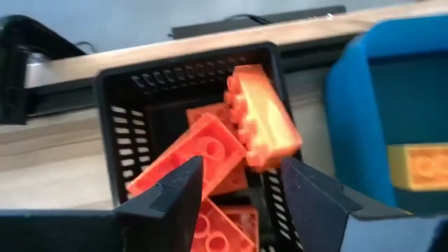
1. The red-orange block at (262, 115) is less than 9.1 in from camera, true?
yep
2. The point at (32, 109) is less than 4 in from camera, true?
nope
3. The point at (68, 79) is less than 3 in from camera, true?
nope
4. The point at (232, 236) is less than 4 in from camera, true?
nope
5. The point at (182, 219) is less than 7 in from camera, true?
yep
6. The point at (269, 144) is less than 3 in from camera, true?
nope
